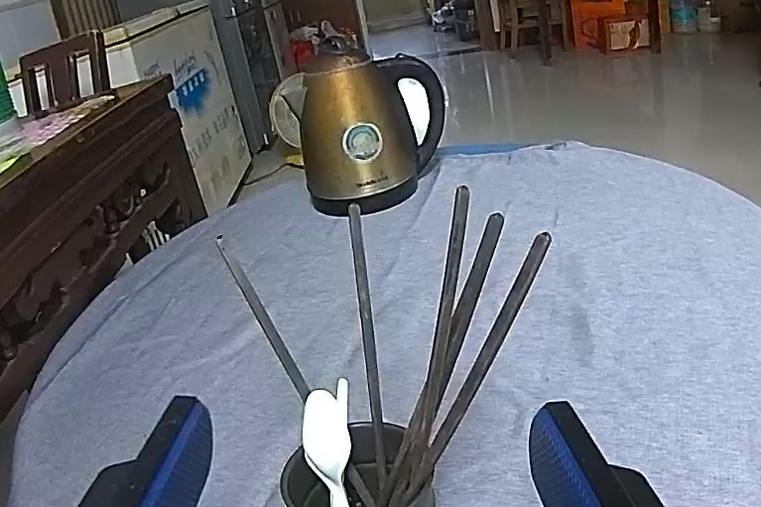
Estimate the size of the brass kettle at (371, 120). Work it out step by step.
Actual size ≈ 21.1 cm
Edges: (365, 212), (376, 61)
Size in pixels = √((376 - 365)² + (212 - 61)²) = 151 px
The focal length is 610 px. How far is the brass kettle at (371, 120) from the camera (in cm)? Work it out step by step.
Distance from the camera = focal length × actual size / size in pixels = 610 × 21.1 / 151 = 85.2 cm
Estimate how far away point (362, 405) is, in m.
0.50
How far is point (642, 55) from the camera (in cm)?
378.8
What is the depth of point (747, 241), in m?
0.56
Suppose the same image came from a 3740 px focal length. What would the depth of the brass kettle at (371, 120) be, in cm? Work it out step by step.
Distance from the camera = focal length × actual size / size in pixels = 3740 × 21.1 / 151 = 522.6 cm
